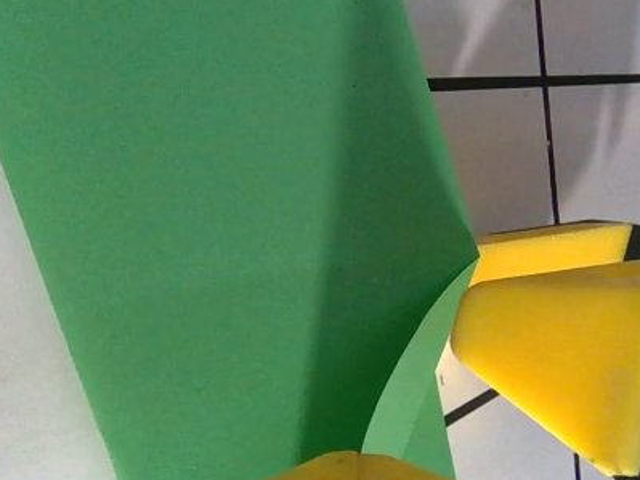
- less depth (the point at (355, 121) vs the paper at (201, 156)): The paper at (201, 156)
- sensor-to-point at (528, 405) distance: 11 cm
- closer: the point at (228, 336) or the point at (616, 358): The point at (616, 358)
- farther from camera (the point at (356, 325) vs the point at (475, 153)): The point at (475, 153)
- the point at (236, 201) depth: 13 cm
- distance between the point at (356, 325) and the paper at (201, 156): 5 cm
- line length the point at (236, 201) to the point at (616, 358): 8 cm
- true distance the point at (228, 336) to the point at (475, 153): 11 cm
